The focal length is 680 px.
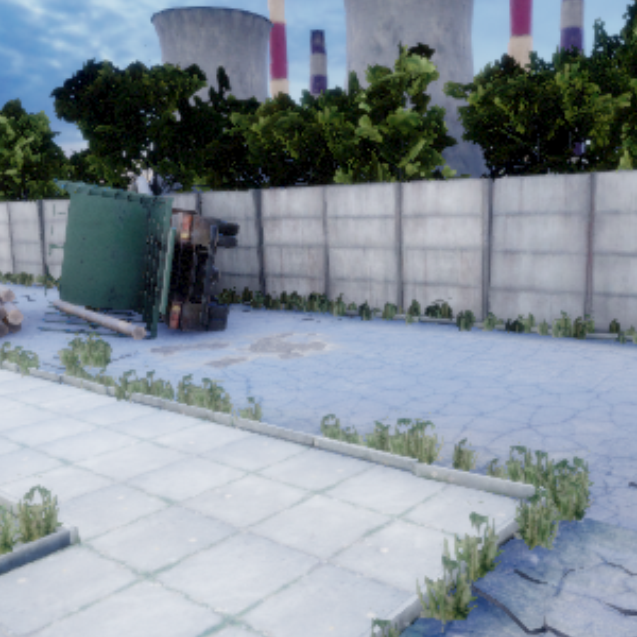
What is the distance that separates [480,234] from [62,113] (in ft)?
72.3

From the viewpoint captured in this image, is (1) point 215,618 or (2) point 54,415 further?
(2) point 54,415

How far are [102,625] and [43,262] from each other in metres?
30.2

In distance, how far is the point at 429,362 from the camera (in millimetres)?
13046

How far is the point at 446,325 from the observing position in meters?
17.2

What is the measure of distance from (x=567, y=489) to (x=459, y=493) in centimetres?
112

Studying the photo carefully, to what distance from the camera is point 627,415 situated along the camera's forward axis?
9.12 m

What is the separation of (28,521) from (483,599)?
13.0 ft

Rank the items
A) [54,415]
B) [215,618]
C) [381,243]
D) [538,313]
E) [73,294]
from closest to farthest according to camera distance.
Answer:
[215,618], [54,415], [538,313], [381,243], [73,294]

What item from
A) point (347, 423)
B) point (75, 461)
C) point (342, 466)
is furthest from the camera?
point (347, 423)

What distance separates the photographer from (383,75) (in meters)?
20.9

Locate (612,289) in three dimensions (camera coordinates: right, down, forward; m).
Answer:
(6.89, -0.67, 15.18)

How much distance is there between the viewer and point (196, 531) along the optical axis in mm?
6333

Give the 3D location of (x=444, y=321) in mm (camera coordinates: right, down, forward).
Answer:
(3364, 82, 17470)

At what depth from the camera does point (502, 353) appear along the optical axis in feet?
44.5

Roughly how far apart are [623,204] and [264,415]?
9904 millimetres

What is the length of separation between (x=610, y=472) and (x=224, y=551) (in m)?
4.18

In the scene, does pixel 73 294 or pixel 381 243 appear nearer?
pixel 381 243

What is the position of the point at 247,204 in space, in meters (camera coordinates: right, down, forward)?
(-2.24, -3.77, 22.95)

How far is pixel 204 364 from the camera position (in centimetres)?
1364

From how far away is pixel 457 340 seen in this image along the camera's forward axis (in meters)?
15.1

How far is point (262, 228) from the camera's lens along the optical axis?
74.9ft

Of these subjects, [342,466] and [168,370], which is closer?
[342,466]
